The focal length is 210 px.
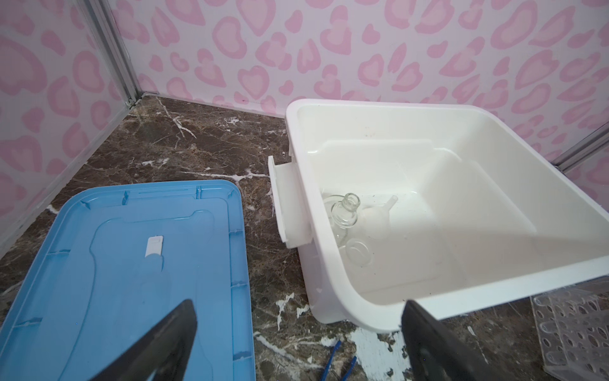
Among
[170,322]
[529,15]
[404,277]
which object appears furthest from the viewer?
[529,15]

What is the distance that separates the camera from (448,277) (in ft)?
1.13

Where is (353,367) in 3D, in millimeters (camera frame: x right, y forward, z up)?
(68, 255, -198)

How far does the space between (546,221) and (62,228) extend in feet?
2.08

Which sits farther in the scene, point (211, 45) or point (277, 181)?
point (211, 45)

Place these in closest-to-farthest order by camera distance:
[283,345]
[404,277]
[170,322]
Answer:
[170,322] < [283,345] < [404,277]

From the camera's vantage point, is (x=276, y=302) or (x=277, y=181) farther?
(x=276, y=302)

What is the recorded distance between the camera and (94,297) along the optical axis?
0.835ft

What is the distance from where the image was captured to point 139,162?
38.5cm

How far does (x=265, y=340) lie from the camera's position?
260mm

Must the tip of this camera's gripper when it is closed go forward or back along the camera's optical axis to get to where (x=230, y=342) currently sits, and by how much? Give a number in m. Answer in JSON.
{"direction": "forward", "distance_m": 0.155}

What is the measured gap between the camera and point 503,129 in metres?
0.30

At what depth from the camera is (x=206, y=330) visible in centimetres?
25.3

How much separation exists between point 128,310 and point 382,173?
41.1 centimetres

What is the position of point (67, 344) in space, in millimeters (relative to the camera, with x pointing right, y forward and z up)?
(-244, 227, -154)

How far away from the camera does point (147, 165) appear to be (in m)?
0.38

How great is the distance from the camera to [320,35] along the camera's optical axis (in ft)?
1.43

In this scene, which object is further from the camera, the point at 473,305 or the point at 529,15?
the point at 529,15

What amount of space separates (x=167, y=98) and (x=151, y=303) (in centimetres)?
43.1

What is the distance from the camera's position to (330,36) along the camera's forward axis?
17.15 inches

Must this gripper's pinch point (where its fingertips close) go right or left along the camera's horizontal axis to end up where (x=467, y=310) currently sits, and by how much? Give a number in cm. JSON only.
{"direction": "right", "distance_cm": 11.6}

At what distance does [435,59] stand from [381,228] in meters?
0.37

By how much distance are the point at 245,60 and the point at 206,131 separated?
17.2 centimetres

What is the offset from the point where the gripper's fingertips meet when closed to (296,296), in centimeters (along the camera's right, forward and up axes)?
(0.1, 20.1, -8.6)

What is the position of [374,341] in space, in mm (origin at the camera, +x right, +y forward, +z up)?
(102, 278, -184)

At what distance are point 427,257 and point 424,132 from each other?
19.3cm

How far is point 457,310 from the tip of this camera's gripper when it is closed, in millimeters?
122
